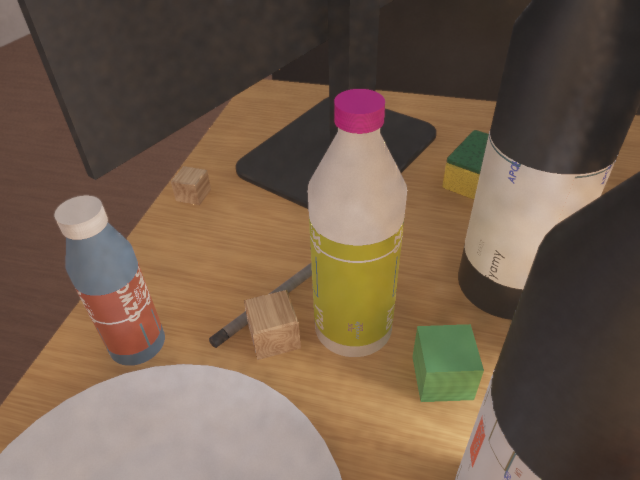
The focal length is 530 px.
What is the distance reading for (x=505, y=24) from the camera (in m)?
0.79

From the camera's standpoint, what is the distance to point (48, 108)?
7.566 feet

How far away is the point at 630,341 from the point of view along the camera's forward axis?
151 millimetres

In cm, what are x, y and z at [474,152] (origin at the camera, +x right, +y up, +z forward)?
(16.7, 9.5, 57.1)

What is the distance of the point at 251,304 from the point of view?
0.43 m

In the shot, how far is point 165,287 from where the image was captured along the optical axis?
49.5cm

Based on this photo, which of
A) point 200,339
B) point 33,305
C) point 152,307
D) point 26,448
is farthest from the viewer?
point 33,305

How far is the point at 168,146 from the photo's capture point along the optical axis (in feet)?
6.77

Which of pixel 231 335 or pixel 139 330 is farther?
pixel 231 335

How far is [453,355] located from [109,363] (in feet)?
0.91

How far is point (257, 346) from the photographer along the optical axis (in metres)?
0.42

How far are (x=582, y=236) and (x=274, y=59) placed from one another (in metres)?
0.37

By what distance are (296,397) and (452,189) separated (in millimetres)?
299

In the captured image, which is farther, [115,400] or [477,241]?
[477,241]

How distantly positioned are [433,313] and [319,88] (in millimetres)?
431

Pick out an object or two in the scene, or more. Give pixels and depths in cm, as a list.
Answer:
- block (447,363): 38.0 cm

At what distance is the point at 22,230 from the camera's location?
1.72 m

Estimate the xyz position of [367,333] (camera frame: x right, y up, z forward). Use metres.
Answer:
(0.037, -0.073, 0.414)
